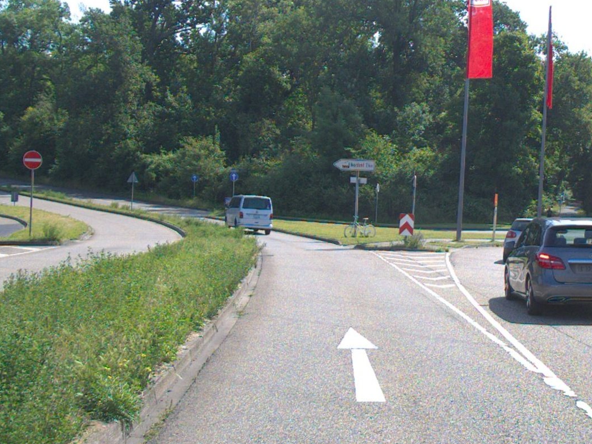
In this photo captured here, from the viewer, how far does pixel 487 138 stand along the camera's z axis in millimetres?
76243

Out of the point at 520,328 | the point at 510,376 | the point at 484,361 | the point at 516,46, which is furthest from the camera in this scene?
the point at 516,46

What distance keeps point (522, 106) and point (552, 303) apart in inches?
2639

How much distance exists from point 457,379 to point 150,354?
3066 millimetres

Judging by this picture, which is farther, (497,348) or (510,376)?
(497,348)

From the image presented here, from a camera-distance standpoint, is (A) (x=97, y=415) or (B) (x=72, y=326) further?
(B) (x=72, y=326)

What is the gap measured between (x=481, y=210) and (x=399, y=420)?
224 feet

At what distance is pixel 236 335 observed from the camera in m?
11.6

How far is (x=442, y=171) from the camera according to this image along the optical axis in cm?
7728

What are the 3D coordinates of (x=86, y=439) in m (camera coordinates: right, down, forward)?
(-1.29, 1.28, 5.80)

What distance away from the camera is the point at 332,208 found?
7498 centimetres

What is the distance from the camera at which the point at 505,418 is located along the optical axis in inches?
273

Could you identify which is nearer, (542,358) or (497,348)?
(542,358)

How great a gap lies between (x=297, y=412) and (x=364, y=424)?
64 cm

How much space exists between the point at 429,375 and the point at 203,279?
5928 mm

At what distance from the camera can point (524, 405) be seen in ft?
24.3

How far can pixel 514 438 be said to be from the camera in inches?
246

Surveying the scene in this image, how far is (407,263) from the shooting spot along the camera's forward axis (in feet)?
85.9

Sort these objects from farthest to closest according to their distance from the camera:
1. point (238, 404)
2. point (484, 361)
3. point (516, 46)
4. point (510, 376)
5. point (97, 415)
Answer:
point (516, 46), point (484, 361), point (510, 376), point (238, 404), point (97, 415)

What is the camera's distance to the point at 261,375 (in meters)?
8.76

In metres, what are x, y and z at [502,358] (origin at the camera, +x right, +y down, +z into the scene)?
(2.28, 1.44, 9.90)

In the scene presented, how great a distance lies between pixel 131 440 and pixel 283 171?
71.3 meters

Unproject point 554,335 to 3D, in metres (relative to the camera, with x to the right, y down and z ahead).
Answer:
(3.45, 1.45, 11.89)
